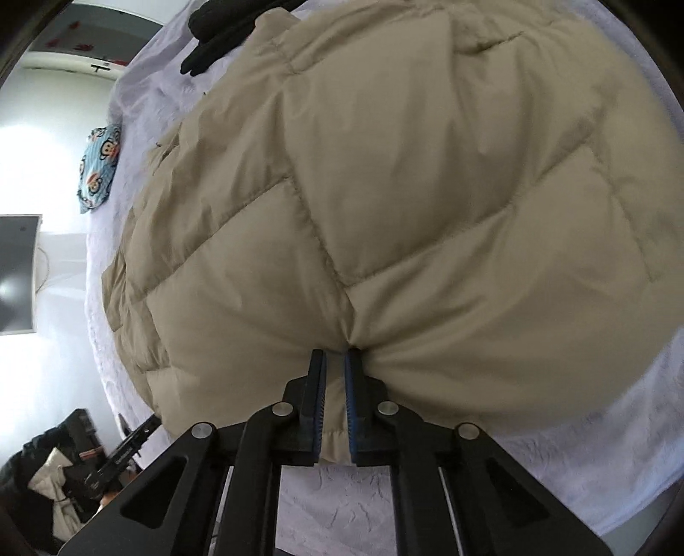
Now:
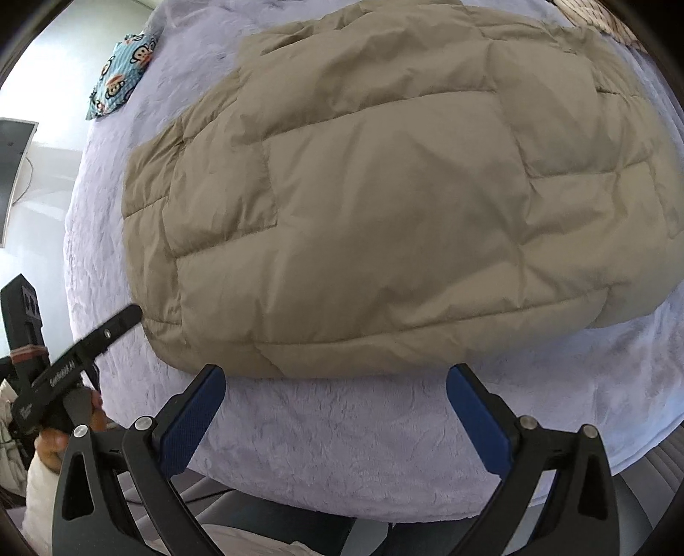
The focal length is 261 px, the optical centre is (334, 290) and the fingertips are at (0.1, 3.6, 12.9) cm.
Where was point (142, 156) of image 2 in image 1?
[108, 281]
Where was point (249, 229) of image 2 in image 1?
[162, 365]
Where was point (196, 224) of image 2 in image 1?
[139, 358]
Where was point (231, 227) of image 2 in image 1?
[154, 363]
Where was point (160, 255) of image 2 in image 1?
[134, 367]
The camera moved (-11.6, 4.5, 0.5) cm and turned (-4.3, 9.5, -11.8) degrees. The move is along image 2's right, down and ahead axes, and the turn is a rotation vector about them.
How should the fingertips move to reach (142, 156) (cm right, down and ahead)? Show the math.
Same point in image 1: (108, 281)
Lens distortion: too large to triangulate
Depth by eye ≈ 17.7 cm
Right of the camera ≈ -18.7 cm
Down from the camera ≈ -13.0 cm
Offset = (right, down, depth) - fingertips = (-18.7, -13.0, 17.7) - (0.1, 3.6, 12.9) = (-18.8, -16.6, 4.8) cm
Would the fingertips close on that exact spot? no
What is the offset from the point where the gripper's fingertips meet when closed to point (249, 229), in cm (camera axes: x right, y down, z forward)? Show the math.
Same point in image 1: (162, 365)
Lens distortion: too large to triangulate
Depth by eye ≈ 12.9 cm
Right of the camera ≈ -4.5 cm
Down from the camera ≈ -3.2 cm
Offset = (right, down, depth) - fingertips = (-4.5, -3.2, 12.9) - (0.1, 3.6, 12.9) = (-4.6, -6.8, 0.0) cm
Would the fingertips close on that exact spot? no
